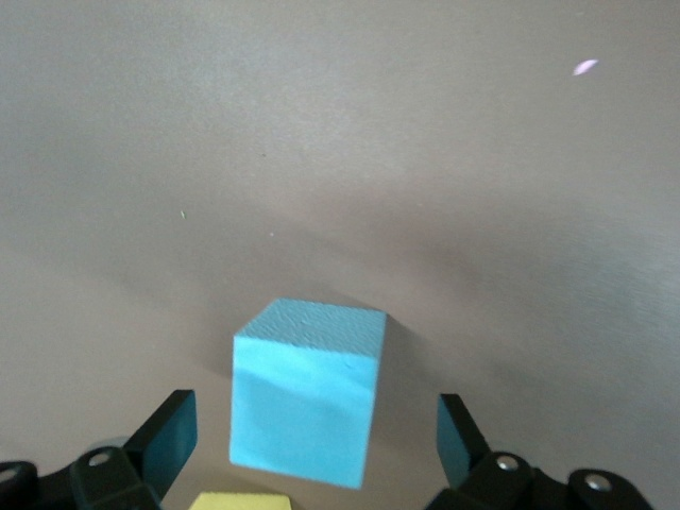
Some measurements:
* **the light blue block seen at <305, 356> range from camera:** 16.2 cm.
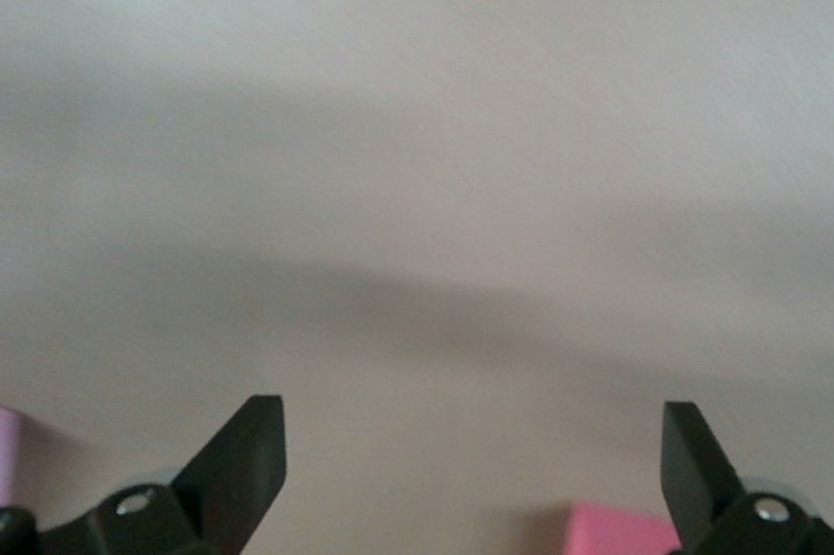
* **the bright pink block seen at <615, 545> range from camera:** 24.7 cm.
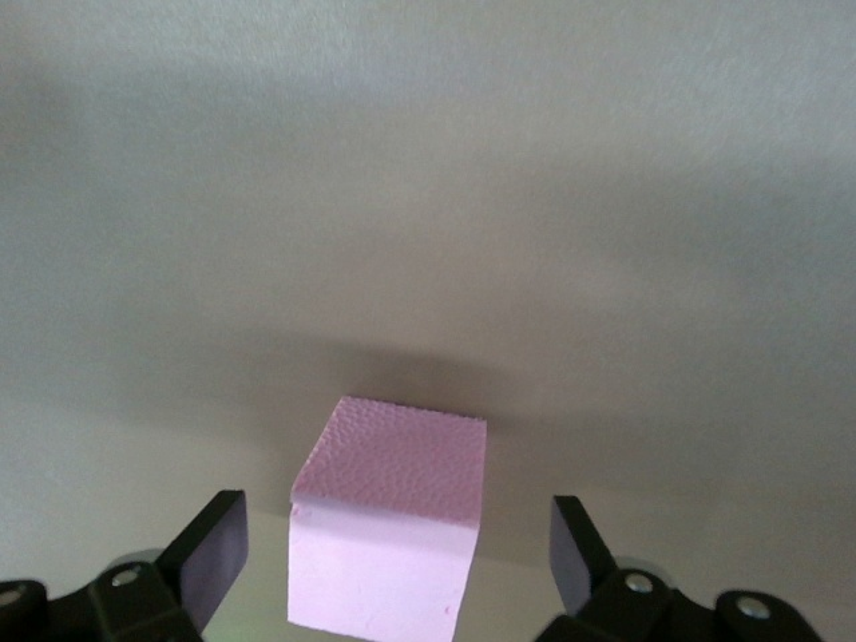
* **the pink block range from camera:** 16.6 cm.
